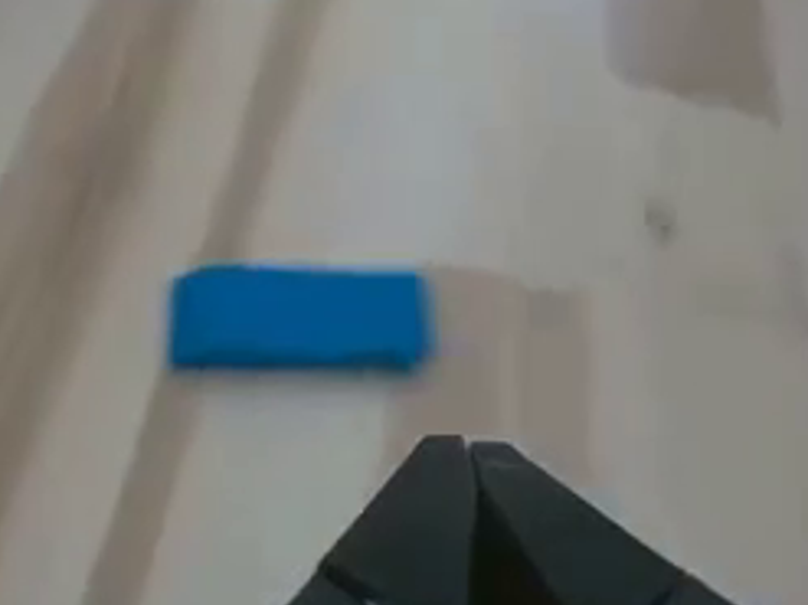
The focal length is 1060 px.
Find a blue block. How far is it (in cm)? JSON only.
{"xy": [302, 318], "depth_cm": 20.3}
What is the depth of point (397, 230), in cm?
22.9
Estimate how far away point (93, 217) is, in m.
0.217
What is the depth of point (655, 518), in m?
0.196
